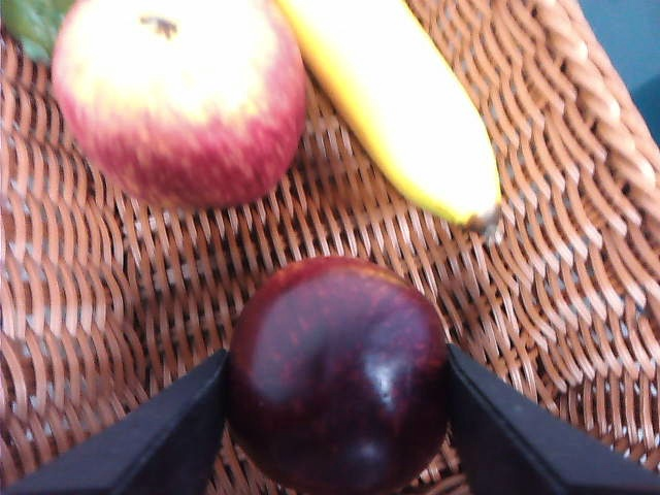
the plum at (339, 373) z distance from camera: 10.2 cm
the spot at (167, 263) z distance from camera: 17.3 cm
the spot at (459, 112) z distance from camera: 14.5 cm
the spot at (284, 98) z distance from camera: 13.1 cm
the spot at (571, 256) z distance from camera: 14.7 cm
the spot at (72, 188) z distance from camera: 16.2 cm
